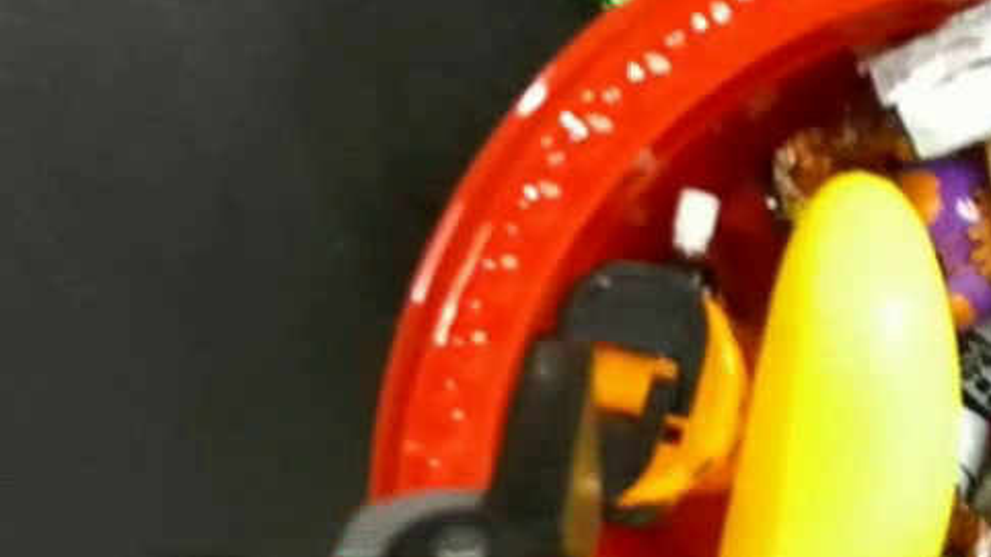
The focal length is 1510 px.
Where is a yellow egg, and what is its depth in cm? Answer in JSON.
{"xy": [837, 516], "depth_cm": 19.7}
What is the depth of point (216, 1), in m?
0.231
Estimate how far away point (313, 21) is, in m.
0.235
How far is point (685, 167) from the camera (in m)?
0.221
